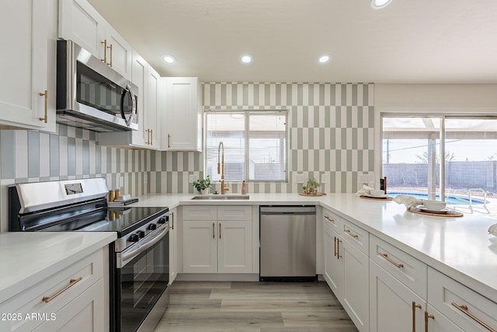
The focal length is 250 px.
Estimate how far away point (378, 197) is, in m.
2.747
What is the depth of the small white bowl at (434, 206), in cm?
178.2
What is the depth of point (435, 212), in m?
1.772
